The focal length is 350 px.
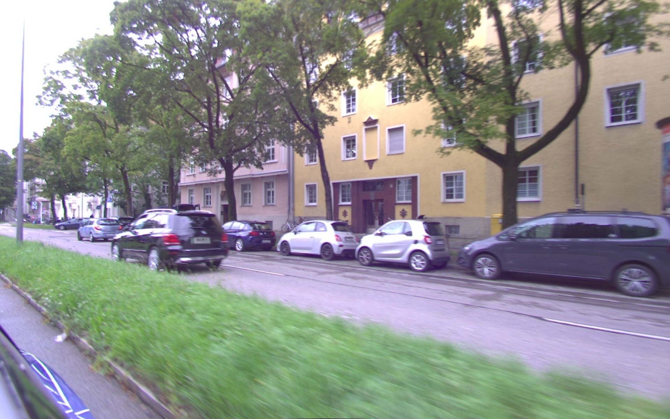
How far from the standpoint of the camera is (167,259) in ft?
27.1

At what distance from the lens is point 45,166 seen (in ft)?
138

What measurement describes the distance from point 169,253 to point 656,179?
17965mm

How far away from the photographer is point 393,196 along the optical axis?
72.3 feet

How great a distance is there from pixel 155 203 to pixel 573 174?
51887 millimetres

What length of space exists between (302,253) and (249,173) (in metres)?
18.9

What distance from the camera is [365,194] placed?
77.3 ft

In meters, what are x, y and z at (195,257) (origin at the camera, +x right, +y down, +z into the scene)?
(-2.97, 1.07, 7.72)

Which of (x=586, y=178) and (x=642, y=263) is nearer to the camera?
(x=642, y=263)

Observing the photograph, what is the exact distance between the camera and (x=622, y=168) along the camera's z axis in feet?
49.3

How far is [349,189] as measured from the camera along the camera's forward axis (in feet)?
81.8

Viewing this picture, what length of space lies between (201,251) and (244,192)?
25413 millimetres

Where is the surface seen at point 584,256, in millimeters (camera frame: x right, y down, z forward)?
(5565, 1019, 7602)

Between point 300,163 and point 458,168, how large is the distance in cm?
1259

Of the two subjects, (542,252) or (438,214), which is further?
(438,214)

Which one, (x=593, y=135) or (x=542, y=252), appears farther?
(x=593, y=135)

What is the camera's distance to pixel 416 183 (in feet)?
68.9

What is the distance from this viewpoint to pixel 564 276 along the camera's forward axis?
7830mm

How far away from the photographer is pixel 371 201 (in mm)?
23709

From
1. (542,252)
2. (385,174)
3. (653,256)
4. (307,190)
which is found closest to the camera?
(653,256)

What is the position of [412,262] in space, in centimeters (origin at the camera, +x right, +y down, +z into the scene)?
(244, 155, 1030)

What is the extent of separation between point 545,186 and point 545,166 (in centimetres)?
94

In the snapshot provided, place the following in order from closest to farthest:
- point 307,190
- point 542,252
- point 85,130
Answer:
point 542,252
point 307,190
point 85,130
